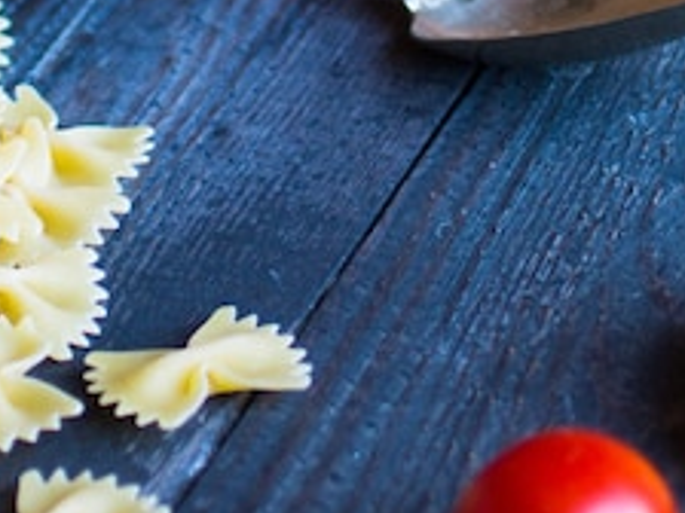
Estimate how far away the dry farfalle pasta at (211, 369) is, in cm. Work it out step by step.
Edge pixels: (96, 400), (293, 339)
Physical size ~ 3.1 cm
Size in the image = sqrt((293 - 96)**2 + (400 - 339)**2) = 206 px
Focal length ~ 5070 px
Depth = focal length * physical size / size in the image = 5070 * 3.1 / 206 = 76.3 cm
